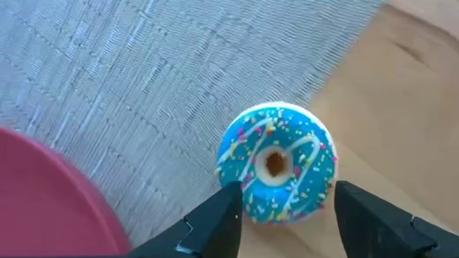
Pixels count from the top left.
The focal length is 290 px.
**Question:** Along the approach axis only, how far from the fingertips to the blue donut? (Unit: m) Tell me briefly.
**Answer:** About 0.008 m, forward only.

**Question:** Tell me the horizontal and vertical moves to align the end effector with the blue donut. (Unit: m) Answer in a sentence.
**Answer:** The offset is 0.007 m to the left and 0.006 m up.

